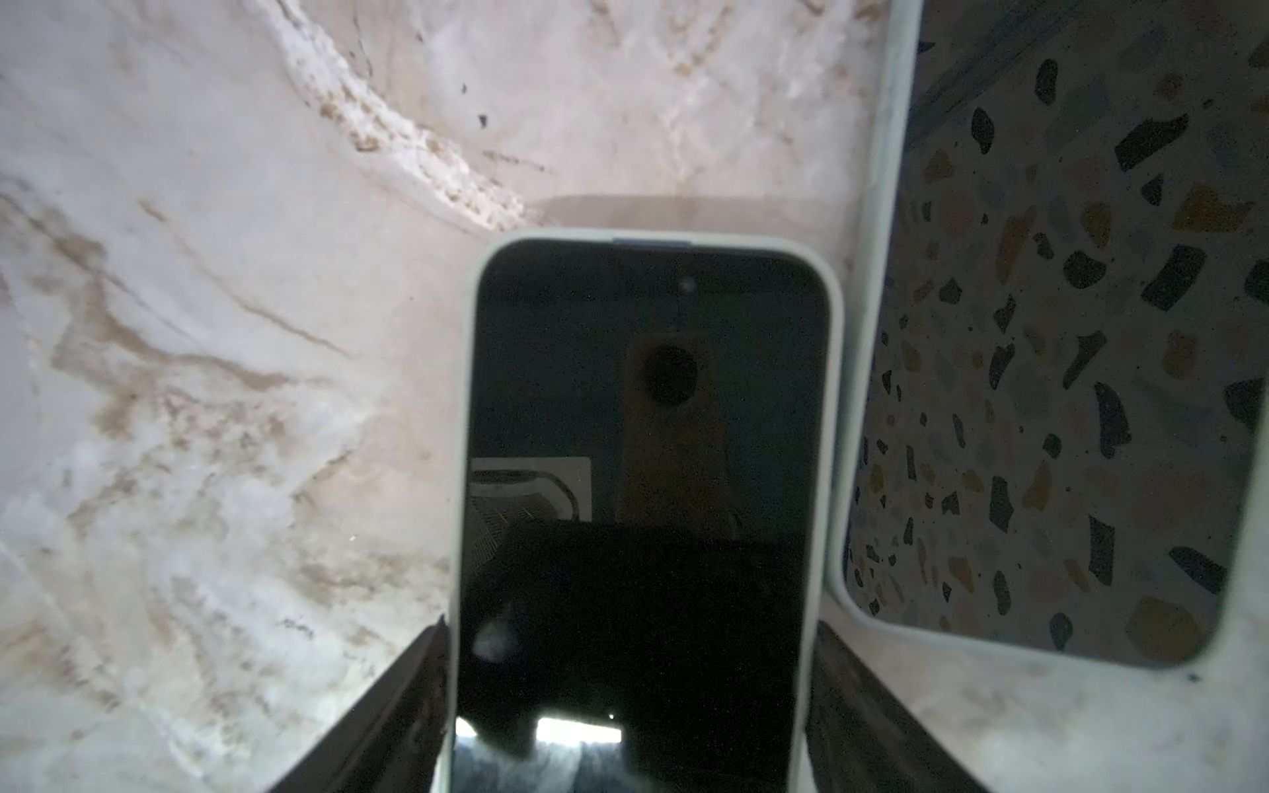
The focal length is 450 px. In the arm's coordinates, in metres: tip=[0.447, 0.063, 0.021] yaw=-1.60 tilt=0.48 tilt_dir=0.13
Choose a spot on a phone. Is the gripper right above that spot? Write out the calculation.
Phone: at (658, 348)
Going straight down, the gripper lands at: (620, 646)
Gap right in the image ≈ 0.008 m
Gap up in the image ≈ 0.058 m
Image right, in the arm's axes = (cos(yaw), sin(yaw)) = (cos(-1.60), sin(-1.60)) = (-0.029, -1.000)
Image up, in the arm's axes = (-sin(yaw), cos(yaw)) = (1.000, -0.029)
Move = gap right · image right + gap up · image up = 0.008 · (-0.029, -1.000) + 0.058 · (1.000, -0.029) = (0.058, -0.010) m
Goal = tip + move = (0.447, 0.063) + (0.058, -0.010) = (0.505, 0.053) m
Length of the move = √(0.058² + (-0.010)²) = 0.059 m
Lined up (within 0.02 m)? 0.059 ≥ 0.02, so no
